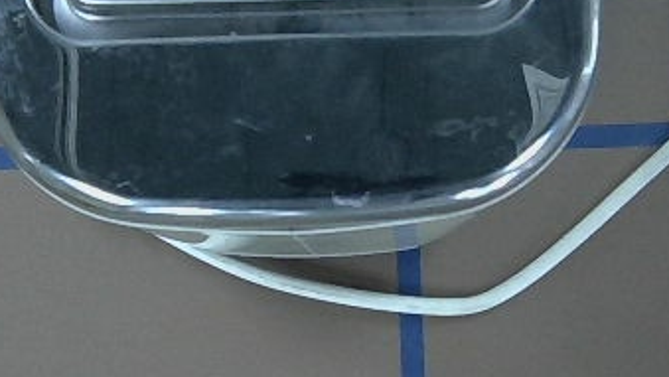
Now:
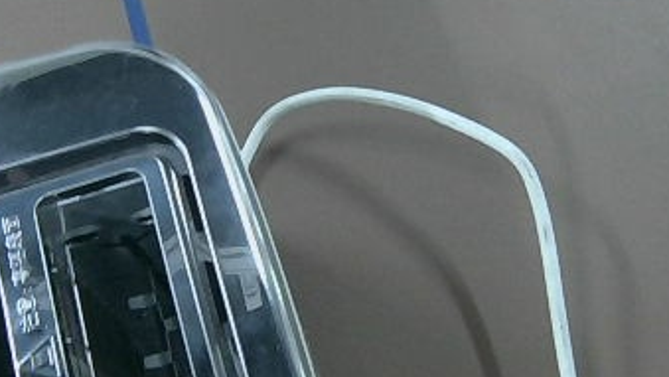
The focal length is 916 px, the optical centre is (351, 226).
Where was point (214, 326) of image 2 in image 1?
out of view
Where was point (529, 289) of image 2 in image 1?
out of view
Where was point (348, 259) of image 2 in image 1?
out of view
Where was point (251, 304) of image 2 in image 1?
out of view
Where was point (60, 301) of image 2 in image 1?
out of view
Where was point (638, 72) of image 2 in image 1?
out of view
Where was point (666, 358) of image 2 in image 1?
out of view
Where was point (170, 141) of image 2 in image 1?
out of view
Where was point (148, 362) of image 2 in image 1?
out of view
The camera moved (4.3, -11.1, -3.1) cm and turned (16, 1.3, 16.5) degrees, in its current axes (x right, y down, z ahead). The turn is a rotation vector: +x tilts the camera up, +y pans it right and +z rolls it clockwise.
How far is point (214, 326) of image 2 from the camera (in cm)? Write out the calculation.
Match in image 1: out of view, so can't triangulate
Estimated depth ≈ 28.9 cm
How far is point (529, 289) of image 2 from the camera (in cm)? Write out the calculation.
Match in image 1: out of view, so can't triangulate
Estimated depth ≈ 47.5 cm
